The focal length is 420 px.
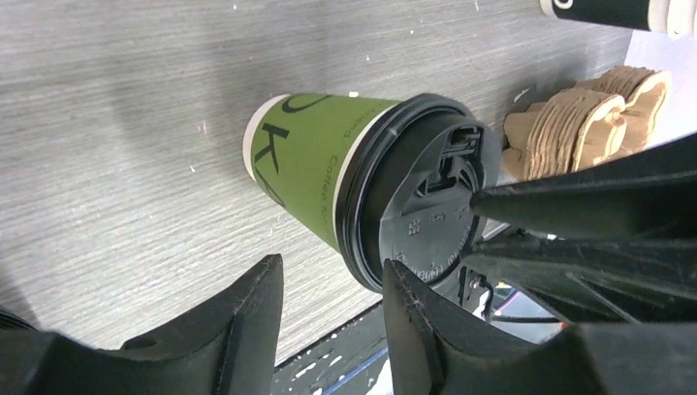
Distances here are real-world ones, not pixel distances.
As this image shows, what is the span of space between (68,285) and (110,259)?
0.073 ft

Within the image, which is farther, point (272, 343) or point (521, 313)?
point (521, 313)

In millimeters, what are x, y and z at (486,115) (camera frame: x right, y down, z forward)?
(131, -77, 405)

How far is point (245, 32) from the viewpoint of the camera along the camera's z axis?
0.220m

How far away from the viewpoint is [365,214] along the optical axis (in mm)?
157

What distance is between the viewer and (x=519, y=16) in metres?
0.387

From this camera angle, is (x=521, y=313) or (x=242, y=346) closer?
(x=242, y=346)

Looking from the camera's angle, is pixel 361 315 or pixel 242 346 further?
pixel 361 315

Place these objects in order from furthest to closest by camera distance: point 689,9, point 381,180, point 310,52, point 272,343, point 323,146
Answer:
point 689,9 → point 310,52 → point 323,146 → point 381,180 → point 272,343

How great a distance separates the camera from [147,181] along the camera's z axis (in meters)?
0.210

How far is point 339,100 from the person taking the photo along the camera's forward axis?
0.650 ft

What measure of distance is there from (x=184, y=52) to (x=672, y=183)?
20.6 cm

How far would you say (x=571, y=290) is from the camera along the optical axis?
0.151 m

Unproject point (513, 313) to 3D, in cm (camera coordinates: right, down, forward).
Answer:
(23.3, 16.4, 58.9)

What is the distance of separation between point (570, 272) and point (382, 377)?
13.01 inches

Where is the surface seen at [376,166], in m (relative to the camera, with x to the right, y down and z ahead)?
(0.010, -0.011, 0.155)

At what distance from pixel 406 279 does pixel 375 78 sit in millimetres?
205

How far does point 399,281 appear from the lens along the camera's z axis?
0.114m

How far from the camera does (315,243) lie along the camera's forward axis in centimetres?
30.5

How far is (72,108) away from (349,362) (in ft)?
1.003

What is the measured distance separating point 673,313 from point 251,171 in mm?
199

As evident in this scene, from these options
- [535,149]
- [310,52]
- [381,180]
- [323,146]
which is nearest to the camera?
[381,180]

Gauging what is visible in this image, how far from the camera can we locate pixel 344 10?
0.258m
